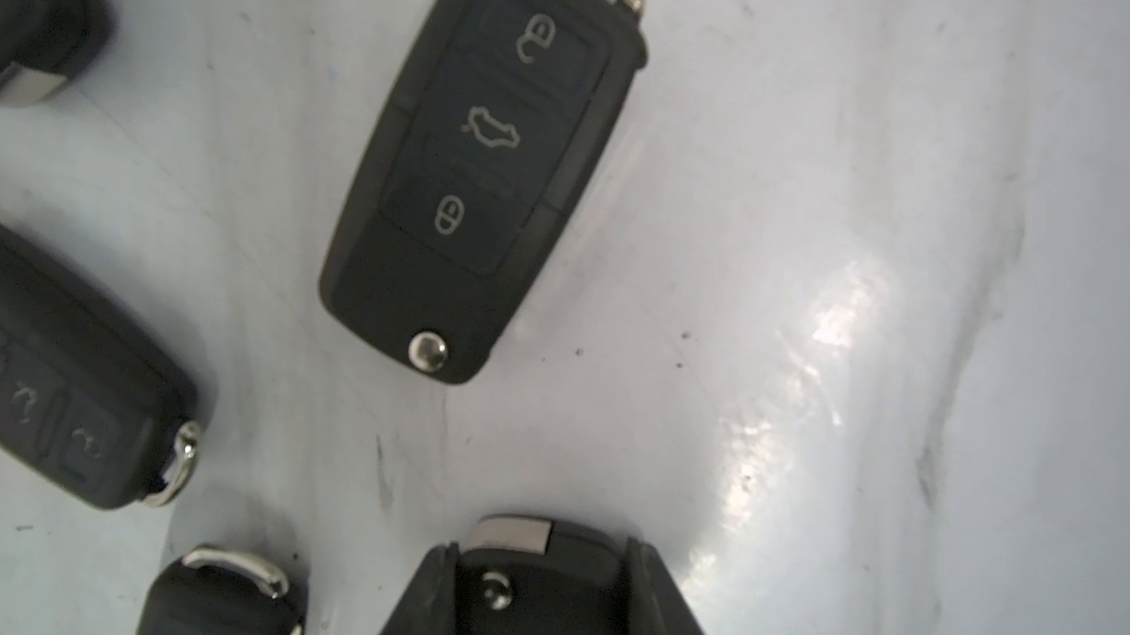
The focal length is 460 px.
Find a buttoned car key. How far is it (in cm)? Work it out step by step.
Position in the image: (527, 56)
Opposite edges: (390, 95), (582, 191)
Size in the image = sqrt((582 - 390)^2 + (191 - 95)^2) = 215 px
Physical size: about 3.2 cm
Distance from the camera = focal length * physical size / size in the image = 460 * 3.2 / 215 = 6.8 cm
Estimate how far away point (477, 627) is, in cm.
8.0
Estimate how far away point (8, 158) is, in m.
0.098
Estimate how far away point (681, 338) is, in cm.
8.6
